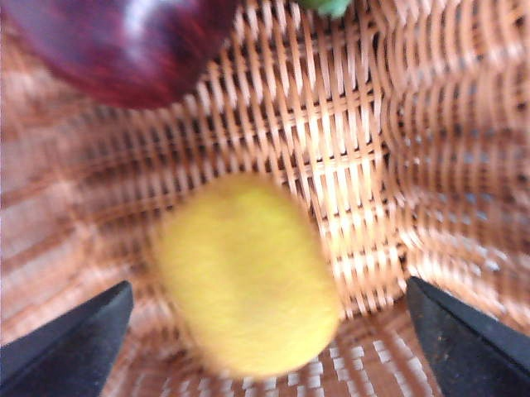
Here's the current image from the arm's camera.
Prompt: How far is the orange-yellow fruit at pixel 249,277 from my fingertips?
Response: 0.5 in

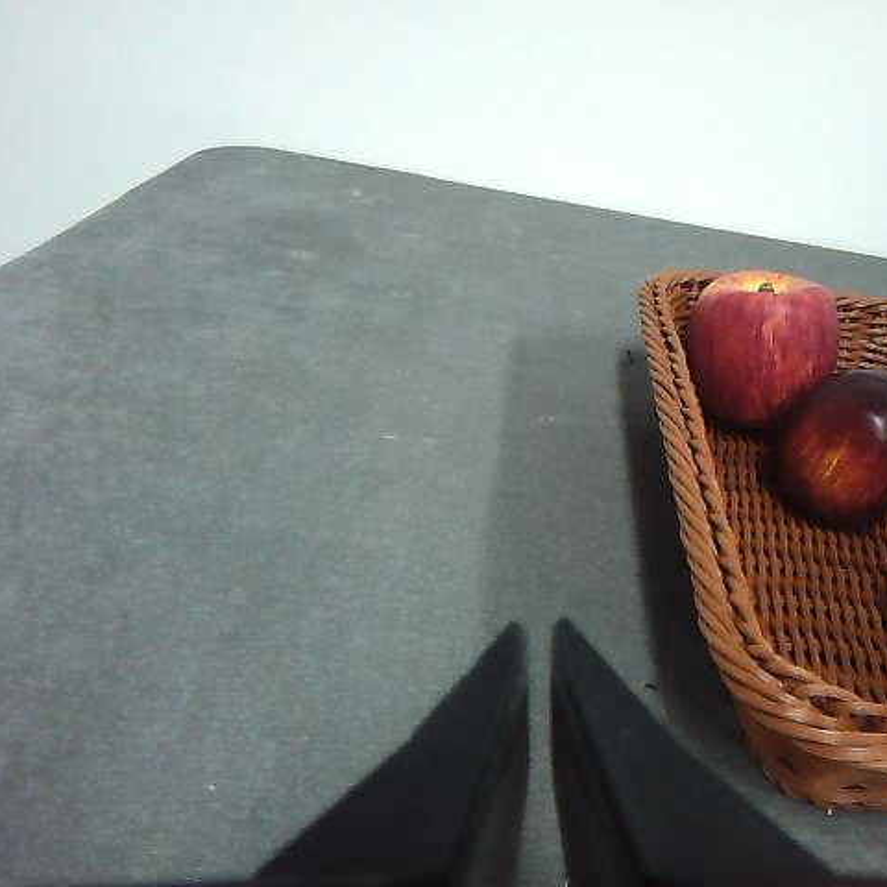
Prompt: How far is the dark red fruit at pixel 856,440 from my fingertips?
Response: 9.2 in

